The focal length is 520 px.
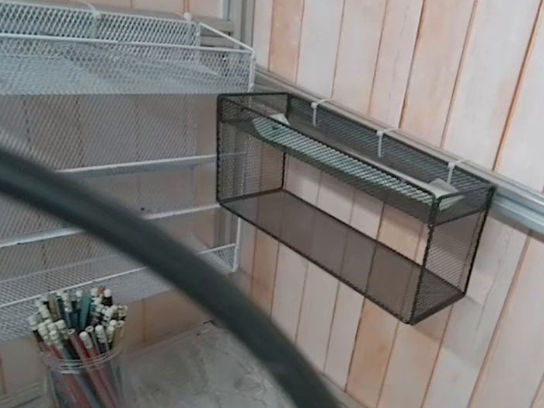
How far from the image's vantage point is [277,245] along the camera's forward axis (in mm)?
892

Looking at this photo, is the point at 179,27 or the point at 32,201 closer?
the point at 32,201

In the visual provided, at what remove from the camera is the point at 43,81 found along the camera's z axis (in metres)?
0.603

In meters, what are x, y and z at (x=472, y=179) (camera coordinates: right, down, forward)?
(0.214, -0.026, 0.535)

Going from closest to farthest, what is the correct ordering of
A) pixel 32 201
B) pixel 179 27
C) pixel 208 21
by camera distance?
pixel 32 201 < pixel 179 27 < pixel 208 21

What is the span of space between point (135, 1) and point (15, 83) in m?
0.235

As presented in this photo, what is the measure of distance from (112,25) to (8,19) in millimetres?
101

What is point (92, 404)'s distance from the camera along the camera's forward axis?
0.634m

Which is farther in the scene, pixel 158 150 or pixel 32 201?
pixel 158 150

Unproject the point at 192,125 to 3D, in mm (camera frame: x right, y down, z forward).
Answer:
(-100, -100, 834)

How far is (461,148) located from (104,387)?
48.0cm

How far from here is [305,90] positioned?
76.8 cm

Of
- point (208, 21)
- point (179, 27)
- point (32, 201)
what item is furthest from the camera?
point (208, 21)

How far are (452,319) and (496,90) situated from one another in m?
0.273

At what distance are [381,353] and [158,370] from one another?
327 mm

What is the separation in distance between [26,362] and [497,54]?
2.420 ft

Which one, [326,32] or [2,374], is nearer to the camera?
[326,32]

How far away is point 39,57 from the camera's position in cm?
60.6

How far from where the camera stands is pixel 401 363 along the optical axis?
2.342 feet

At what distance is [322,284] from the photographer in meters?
0.820

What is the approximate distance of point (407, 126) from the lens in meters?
0.660

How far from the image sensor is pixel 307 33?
0.768 m

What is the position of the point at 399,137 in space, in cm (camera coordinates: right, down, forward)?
(15.5, -7.4, 62.7)
